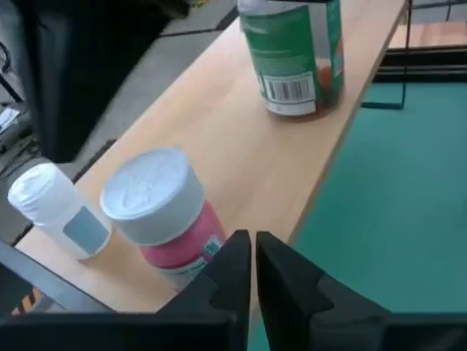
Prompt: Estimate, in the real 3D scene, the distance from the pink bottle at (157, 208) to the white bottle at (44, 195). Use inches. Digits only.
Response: 3.9

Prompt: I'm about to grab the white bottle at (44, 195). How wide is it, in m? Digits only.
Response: 0.029

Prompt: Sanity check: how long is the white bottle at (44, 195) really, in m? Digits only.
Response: 0.064

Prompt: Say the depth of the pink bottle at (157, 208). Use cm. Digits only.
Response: 11.4

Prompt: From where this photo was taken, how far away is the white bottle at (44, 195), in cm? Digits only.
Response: 17.8

